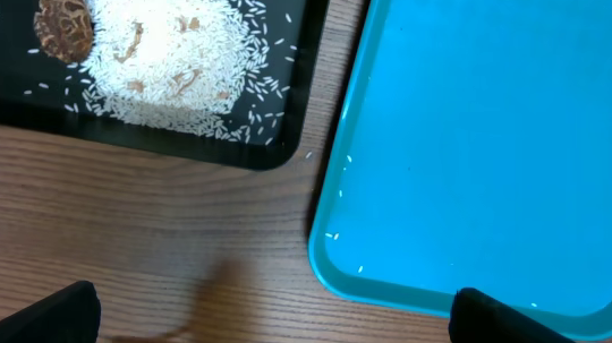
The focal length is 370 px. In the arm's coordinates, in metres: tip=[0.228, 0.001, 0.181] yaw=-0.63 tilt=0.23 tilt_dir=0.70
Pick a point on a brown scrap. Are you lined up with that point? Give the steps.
Brown scrap: at (137, 25)
Spot straight below the gripper: (262, 165)
Error right in the image: about -0.084 m
Error up in the image: about 0.093 m
Image right, in the arm's axes = (cos(yaw), sin(yaw)) = (cos(-0.63), sin(-0.63)) = (0.808, -0.589)
Image up, in the arm's axes = (-sin(yaw), cos(yaw)) = (0.589, 0.808)
Move = error right * image right + error up * image up = -0.084 * (0.808, -0.589) + 0.093 * (0.589, 0.808) = (-0.013, 0.125) m
New position = tip + move = (0.228, 0.001) + (-0.013, 0.125) = (0.215, 0.126) m
Length of the move = sqrt((-0.013)^2 + 0.125^2) = 0.126 m
Lined up (within 0.02 m)? 0.126 >= 0.02, so no
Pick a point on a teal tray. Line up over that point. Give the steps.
Teal tray: at (481, 194)
Spot straight below the gripper: (262, 165)
Error right in the image: about 0.176 m
Error up in the image: about -0.029 m
Image right, in the arm's axes = (cos(yaw), sin(yaw)) = (cos(-0.63), sin(-0.63)) = (0.808, -0.589)
Image up, in the arm's axes = (-sin(yaw), cos(yaw)) = (0.589, 0.808)
Move = error right * image right + error up * image up = 0.176 * (0.808, -0.589) + (-0.029) * (0.589, 0.808) = (0.125, -0.127) m
New position = tip + move = (0.228, 0.001) + (0.125, -0.127) = (0.353, -0.126) m
Length of the move = sqrt(0.125^2 + (-0.127)^2) = 0.178 m
Lined up to begin with (within 0.02 m)? 0.178 >= 0.02, so no
